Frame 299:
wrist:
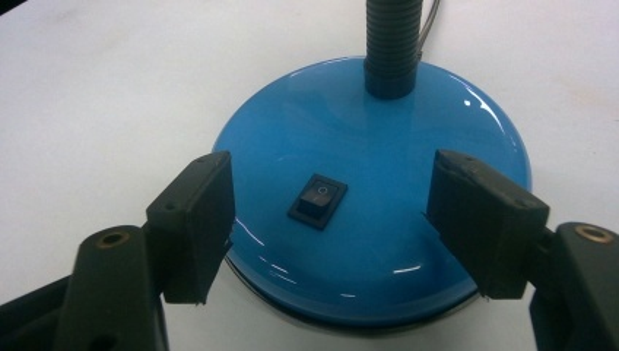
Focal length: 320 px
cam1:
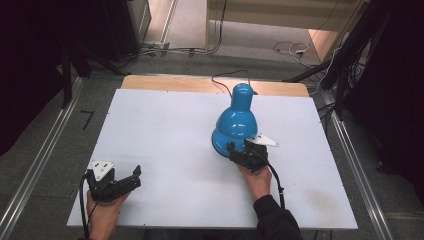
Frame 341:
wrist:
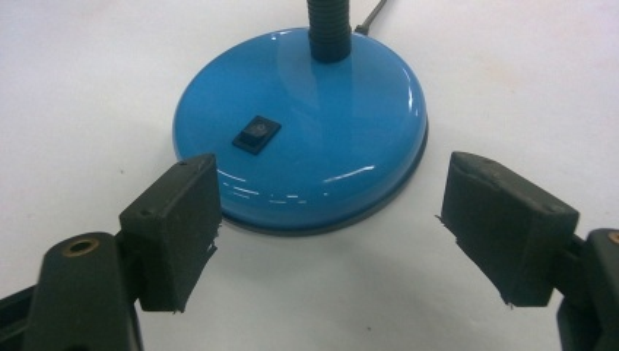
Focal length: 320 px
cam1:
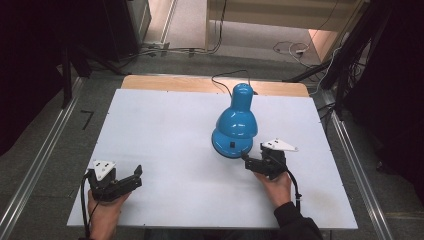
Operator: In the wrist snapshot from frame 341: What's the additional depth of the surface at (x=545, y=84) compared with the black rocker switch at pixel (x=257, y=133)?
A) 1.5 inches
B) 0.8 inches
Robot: A
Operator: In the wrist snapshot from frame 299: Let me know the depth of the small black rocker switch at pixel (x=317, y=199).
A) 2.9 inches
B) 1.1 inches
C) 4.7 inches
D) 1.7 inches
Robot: C
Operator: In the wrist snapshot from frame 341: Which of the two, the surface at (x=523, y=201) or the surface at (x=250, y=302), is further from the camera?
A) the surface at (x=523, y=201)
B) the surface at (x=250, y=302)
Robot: B
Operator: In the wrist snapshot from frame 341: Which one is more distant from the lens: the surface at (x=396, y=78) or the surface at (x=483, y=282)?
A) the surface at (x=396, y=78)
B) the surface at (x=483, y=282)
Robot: A
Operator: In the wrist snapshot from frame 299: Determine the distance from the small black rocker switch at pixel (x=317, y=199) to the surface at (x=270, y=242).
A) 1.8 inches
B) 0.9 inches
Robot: B
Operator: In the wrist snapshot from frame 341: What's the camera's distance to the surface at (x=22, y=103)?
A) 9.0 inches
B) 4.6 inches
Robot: A
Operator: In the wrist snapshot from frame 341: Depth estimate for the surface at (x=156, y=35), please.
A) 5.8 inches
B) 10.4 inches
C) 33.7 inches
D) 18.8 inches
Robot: B
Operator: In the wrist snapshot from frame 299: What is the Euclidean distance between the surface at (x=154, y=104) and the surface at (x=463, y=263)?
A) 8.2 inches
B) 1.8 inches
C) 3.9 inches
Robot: A
